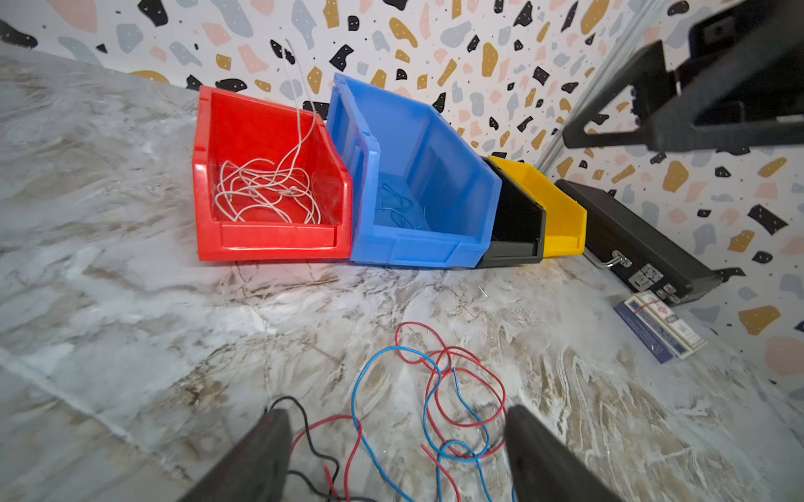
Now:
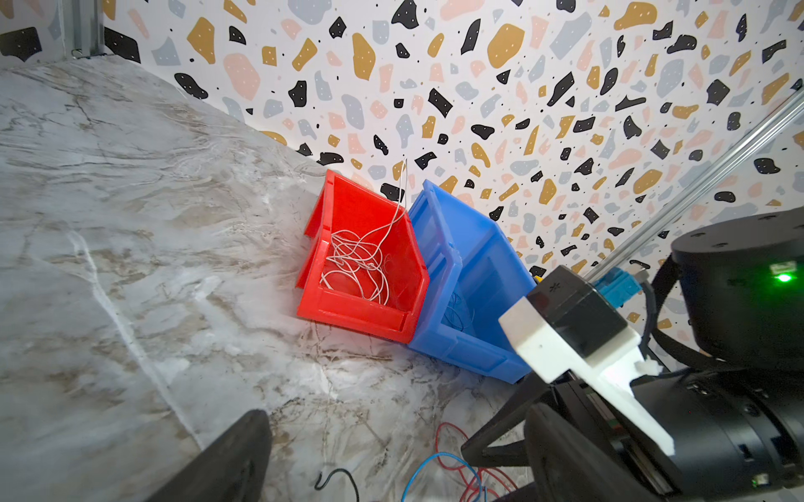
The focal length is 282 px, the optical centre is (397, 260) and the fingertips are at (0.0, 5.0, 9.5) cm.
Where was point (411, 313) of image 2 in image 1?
[342, 225]
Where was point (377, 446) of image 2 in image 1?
[331, 364]
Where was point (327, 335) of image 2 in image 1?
[254, 275]
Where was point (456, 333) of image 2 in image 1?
[396, 231]
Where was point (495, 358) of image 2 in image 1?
[448, 245]
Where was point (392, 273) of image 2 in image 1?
[321, 192]
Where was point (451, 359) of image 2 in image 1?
[401, 261]
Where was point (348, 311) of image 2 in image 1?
[263, 240]
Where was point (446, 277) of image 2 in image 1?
[366, 170]
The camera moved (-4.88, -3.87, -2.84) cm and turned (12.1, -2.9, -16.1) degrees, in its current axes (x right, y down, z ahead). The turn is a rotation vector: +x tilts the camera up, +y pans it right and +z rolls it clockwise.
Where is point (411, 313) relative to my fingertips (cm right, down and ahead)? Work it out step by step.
In image 1: (342, 225)
Lens distortion: small
Corrected for the turn = (342, 225) rotated by (-12.1, 2.9, 16.1) degrees = (360, 272)
Disparity in x = 360 − 411 = -51 px
Pixels from centre = 360 − 397 = -37 px
Depth = (focal length × move right − pixels from centre × move ahead) / disparity = (282 × (-4.88) − (-37) × (-2.84)) / (-51) = (-1376.16 − 105.08) / (-51) = -1481.24 / (-51) = 29.0 cm
Right of the camera ≈ 1.4 cm
Down from the camera ≈ 5.2 cm
From the fingertips = (right, down, depth) − fingertips = (1.4, 5.2, 29.0) − (0.0, 5.0, 9.5) = (1.4, 0.2, 19.5) cm
Would the fingertips close on that exact spot? no
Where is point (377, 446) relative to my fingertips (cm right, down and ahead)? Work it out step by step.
In image 1: (331, 364)
Lens distortion: small
Corrected for the turn = (331, 364) rotated by (-12.1, 2.9, 16.1) degrees = (303, 412)
Disparity in x = 303 − 377 = -74 px
Pixels from centre = 303 − 397 = -94 px
Depth = (focal length × move right − pixels from centre × move ahead) / disparity = (282 × (-4.88) − (-94) × (-2.84)) / (-74) = (-1376.16 − 266.96) / (-74) = -1643.12 / (-74) = 22.2 cm
Right of the camera ≈ -1.5 cm
Down from the camera ≈ 13.7 cm
From the fingertips = (right, down, depth) − fingertips = (-1.5, 13.7, 22.2) − (0.0, 5.0, 9.5) = (-1.5, 8.7, 12.7) cm
Would the fingertips close on that exact spot? no
